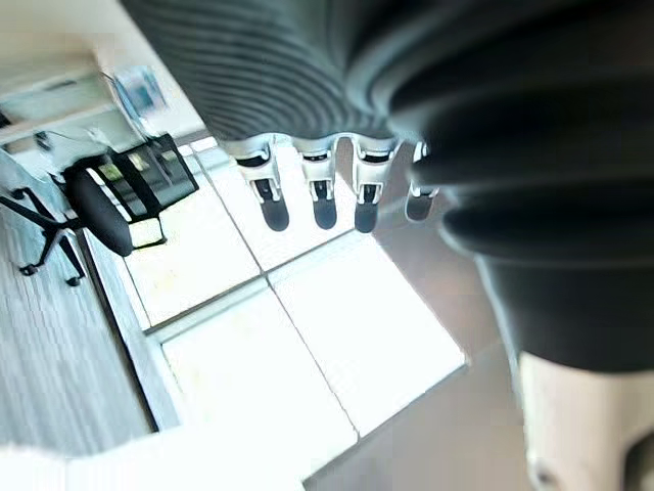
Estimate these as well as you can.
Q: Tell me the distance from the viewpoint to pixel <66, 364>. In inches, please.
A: About 56.6 in.
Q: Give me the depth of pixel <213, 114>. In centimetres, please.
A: About 8.4 cm.
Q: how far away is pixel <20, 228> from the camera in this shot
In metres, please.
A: About 1.471 m.
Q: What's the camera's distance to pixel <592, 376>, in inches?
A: About 2.6 in.
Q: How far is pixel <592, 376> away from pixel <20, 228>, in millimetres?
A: About 2104 mm.
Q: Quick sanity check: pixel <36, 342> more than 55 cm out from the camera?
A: Yes.
